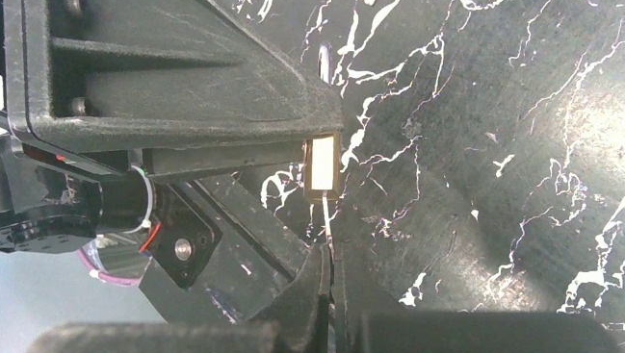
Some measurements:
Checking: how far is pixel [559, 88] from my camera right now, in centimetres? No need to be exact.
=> Roughly 23 cm from the viewpoint.
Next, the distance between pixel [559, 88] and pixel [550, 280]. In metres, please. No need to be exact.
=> Looks like 0.11 m.
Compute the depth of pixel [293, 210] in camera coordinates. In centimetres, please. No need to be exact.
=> That's 33 cm.
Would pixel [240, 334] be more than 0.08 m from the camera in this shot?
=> no
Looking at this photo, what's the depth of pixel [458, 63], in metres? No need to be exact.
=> Approximately 0.27 m.
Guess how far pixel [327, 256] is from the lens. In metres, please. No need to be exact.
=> Close to 0.13 m.
